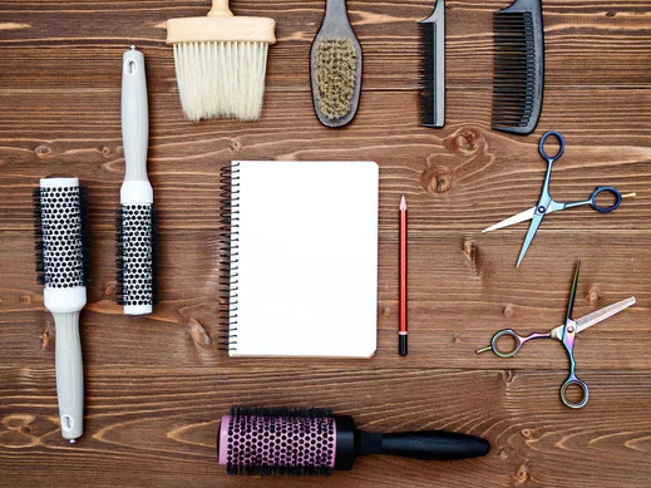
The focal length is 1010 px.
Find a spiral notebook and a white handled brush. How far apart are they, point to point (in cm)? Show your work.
Spiral notebook: pixel (300, 259), depth ≈ 102.6 cm
White handled brush: pixel (134, 196), depth ≈ 100.0 cm
Offset across the image ≈ 17.4 cm
Depth offset = 102.6 - 100.0 = 2.6 cm
Straight-line distance = √(offset across the image² + depth offset²) = √(17.4² + 2.6²) = 17.6 cm
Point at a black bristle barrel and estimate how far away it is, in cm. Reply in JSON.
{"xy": [325, 442], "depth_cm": 98.9}
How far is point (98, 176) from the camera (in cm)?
104.0
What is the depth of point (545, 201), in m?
1.028
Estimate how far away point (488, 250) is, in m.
1.036
